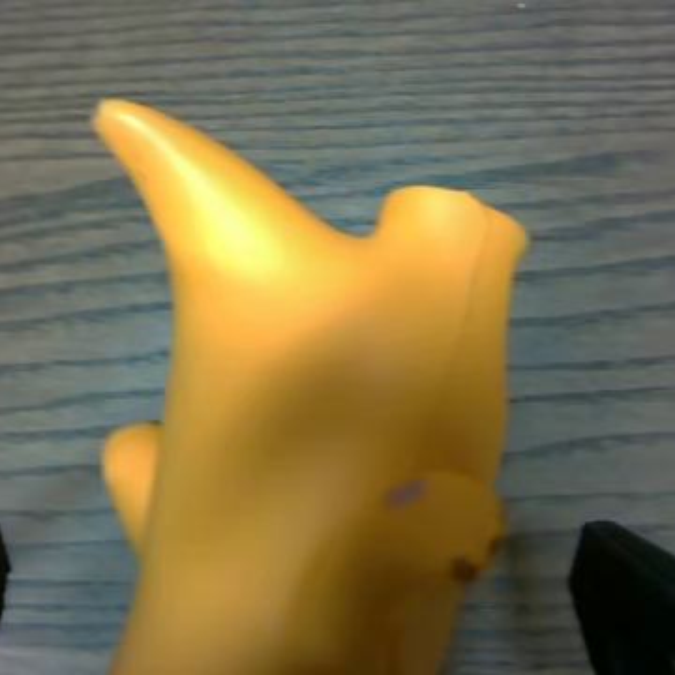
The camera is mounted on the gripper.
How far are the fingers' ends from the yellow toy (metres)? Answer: That's about 0.014 metres.
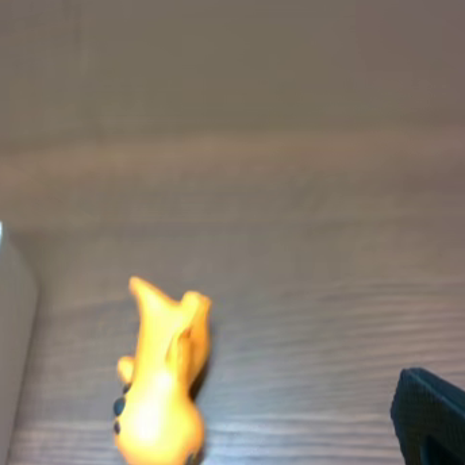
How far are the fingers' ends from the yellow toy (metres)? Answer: That's about 0.229 metres.
